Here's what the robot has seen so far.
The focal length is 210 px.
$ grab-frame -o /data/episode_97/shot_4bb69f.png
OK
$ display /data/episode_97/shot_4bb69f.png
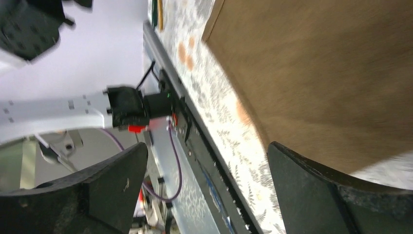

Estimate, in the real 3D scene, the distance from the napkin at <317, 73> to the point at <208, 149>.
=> Looks like 262 millimetres.
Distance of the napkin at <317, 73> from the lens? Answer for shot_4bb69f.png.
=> 167 millimetres or so.
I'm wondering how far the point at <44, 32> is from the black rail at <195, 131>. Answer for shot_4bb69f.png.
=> It comes to 284 millimetres.
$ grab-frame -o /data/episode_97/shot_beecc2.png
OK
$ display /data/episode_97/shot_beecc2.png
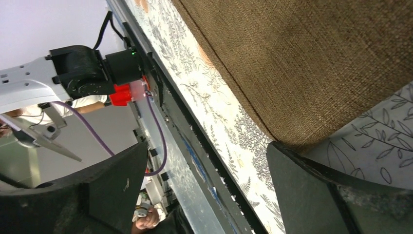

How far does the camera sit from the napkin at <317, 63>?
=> Estimated at 94 millimetres.
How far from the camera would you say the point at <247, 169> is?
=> I'd say 203 millimetres.
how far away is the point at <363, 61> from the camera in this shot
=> I'd estimate 77 millimetres.
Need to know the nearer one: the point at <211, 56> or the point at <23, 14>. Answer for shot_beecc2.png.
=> The point at <211, 56> is closer.
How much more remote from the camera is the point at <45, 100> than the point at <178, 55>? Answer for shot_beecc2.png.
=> Close to 102 millimetres.
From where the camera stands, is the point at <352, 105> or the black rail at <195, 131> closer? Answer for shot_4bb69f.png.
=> The point at <352, 105> is nearer.
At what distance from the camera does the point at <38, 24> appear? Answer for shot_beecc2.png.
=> 553 millimetres.
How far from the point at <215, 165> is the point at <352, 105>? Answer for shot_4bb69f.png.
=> Just about 267 millimetres.
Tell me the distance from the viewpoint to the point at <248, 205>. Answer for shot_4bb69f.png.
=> About 326 millimetres from the camera.
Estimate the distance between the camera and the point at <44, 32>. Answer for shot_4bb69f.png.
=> I'd estimate 226 millimetres.
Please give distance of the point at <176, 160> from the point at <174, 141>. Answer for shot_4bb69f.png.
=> Somewhere around 68 millimetres.
